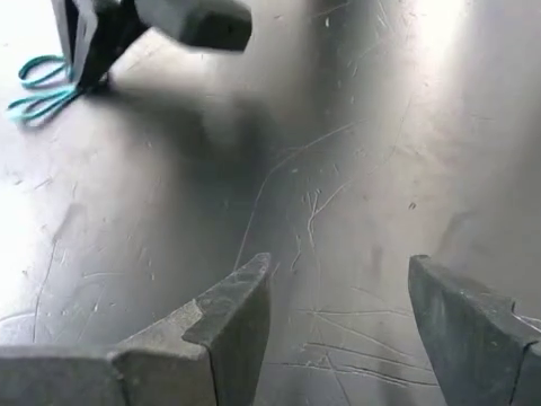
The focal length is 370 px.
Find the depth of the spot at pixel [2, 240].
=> about 8.1in
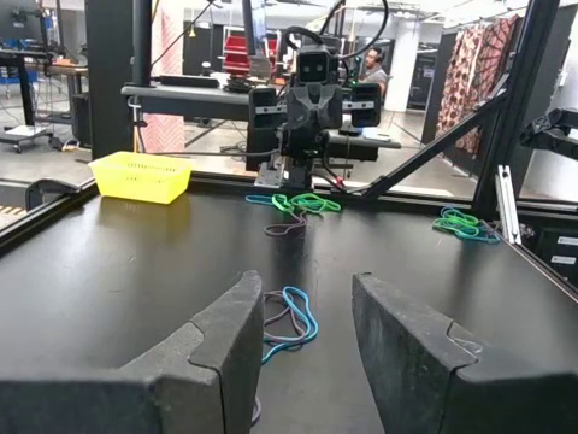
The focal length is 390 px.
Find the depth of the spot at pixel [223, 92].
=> about 42.3in
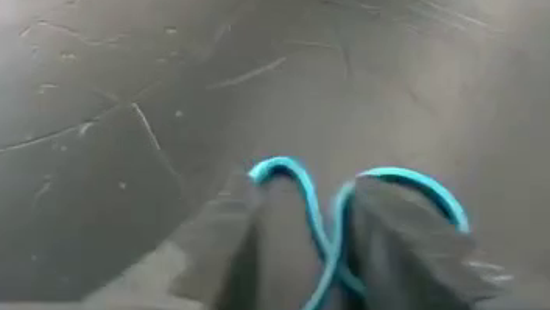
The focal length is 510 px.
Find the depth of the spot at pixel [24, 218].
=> about 3.5in
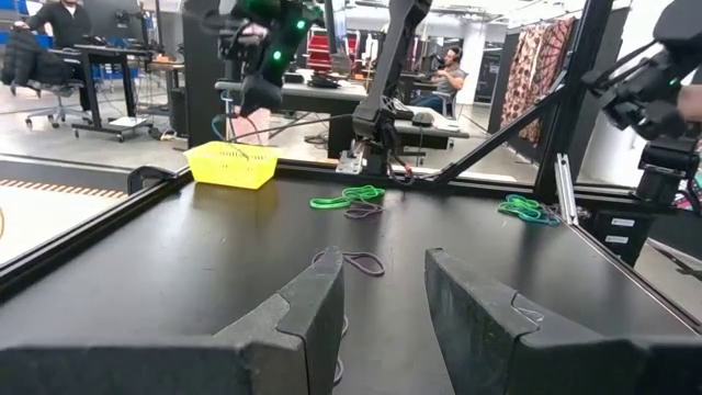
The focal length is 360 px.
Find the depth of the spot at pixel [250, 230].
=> about 20.2in
